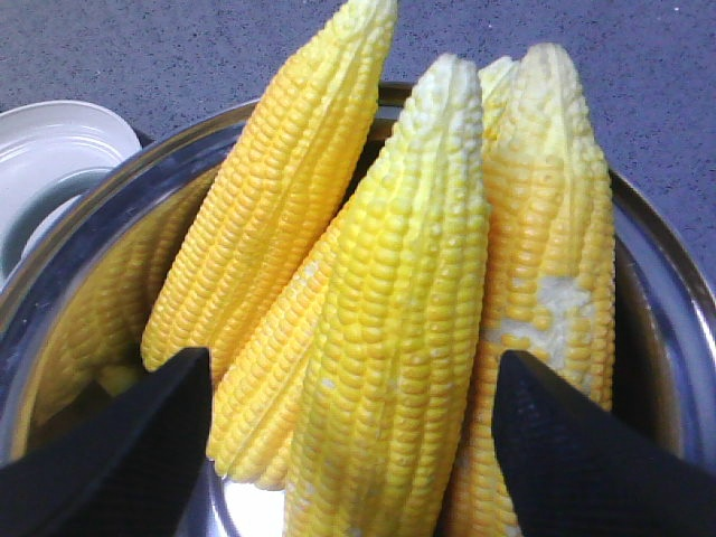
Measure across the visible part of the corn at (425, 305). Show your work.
Real span: about 4.3 cm
Edges: (328, 288), (479, 315)
Span in pixels = sqrt((479 - 328)^2 + (315 - 288)^2) = 153 px
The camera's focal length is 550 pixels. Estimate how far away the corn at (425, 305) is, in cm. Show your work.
Distance = focal length * real span / span in pixels = 550 * 4.3 / 153 = 15.5 cm
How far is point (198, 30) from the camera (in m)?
0.505
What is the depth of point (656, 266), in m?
0.176
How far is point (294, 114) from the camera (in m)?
0.198
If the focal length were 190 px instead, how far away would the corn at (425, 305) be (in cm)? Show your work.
Distance = focal length * real span / span in pixels = 190 * 4.3 / 153 = 5.3 cm
